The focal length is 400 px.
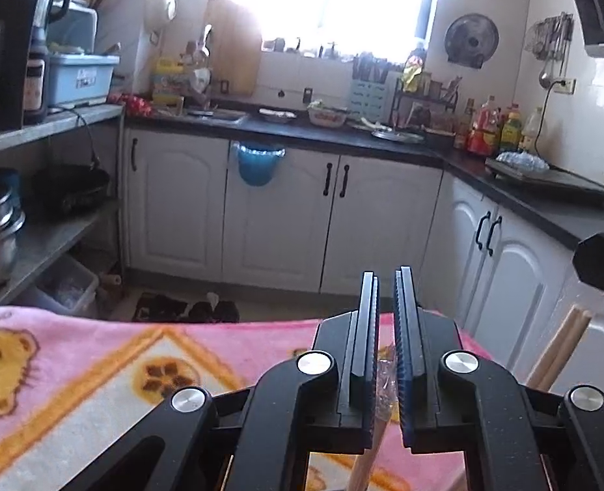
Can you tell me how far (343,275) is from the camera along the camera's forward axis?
1.65 metres

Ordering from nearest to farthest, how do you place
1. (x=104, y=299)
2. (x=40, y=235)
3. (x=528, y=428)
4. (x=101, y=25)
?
(x=528, y=428) < (x=40, y=235) < (x=104, y=299) < (x=101, y=25)

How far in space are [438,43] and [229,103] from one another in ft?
3.61

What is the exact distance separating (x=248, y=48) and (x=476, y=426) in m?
2.01

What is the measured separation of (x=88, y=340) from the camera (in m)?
0.52

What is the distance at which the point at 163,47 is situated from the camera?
1748 millimetres

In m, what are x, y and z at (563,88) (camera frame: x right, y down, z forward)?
(1.170, -0.697, 1.430)

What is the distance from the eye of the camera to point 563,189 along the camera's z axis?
1006 mm

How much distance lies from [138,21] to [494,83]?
1802mm

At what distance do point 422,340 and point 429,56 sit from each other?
2.06 metres

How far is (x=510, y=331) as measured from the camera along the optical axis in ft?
3.15

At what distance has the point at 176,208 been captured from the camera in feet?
4.99

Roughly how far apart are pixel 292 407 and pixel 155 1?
74.49 inches

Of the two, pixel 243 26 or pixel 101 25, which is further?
pixel 243 26

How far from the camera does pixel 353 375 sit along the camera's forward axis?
8.0cm

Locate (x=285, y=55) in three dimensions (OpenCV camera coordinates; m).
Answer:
(-0.109, -0.932, 1.837)

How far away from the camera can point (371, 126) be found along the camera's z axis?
5.932ft

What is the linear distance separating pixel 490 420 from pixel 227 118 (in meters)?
1.59

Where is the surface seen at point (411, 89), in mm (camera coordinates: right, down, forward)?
(514, -747, 1771)

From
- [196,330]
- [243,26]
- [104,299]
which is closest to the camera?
[196,330]

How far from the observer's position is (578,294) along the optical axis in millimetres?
700

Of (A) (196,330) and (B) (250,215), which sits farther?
(B) (250,215)

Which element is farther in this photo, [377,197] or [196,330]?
[377,197]
